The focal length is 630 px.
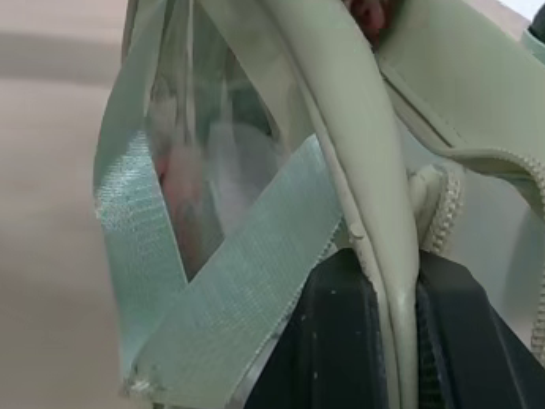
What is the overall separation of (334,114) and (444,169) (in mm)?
21

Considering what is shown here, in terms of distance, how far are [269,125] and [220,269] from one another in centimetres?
4.6

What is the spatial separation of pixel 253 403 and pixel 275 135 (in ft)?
0.30

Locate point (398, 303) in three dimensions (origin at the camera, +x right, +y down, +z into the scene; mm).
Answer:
(16, 12, 76)

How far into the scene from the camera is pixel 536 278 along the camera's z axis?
0.301 ft

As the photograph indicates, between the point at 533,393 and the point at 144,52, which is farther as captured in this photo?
the point at 144,52

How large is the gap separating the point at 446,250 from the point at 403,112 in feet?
0.17

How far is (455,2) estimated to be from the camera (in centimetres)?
14.8

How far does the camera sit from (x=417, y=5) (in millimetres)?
153

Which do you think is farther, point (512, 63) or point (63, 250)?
point (63, 250)

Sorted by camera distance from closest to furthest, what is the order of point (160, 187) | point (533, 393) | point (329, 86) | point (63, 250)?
point (533, 393)
point (329, 86)
point (160, 187)
point (63, 250)

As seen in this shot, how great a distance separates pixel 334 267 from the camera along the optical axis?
0.269 feet

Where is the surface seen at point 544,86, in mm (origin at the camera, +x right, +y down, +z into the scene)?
(56, -24, 125)

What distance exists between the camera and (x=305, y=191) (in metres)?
0.10

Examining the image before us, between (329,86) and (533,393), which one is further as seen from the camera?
(329,86)

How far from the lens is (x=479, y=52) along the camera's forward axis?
0.449ft

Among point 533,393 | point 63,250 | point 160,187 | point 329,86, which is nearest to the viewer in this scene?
point 533,393

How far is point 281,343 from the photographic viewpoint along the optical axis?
0.235 ft

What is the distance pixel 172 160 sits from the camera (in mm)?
198

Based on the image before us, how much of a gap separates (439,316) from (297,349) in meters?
0.02

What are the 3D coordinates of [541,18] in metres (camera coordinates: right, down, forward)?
(0.161, -0.111, 0.361)

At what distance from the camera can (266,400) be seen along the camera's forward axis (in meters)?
0.07
